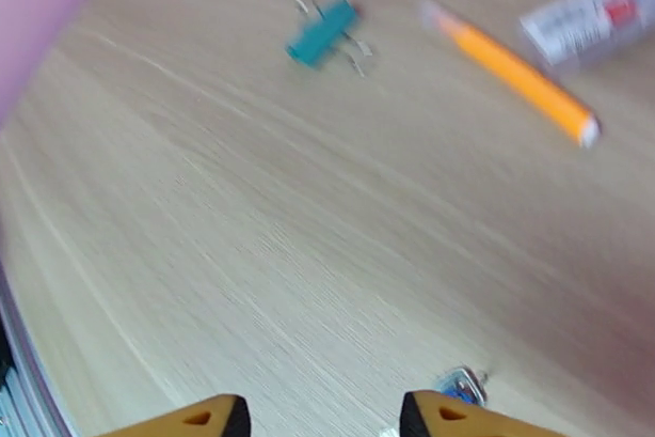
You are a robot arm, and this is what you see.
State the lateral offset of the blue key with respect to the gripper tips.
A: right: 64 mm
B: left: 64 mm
A
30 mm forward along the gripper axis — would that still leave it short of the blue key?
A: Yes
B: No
A
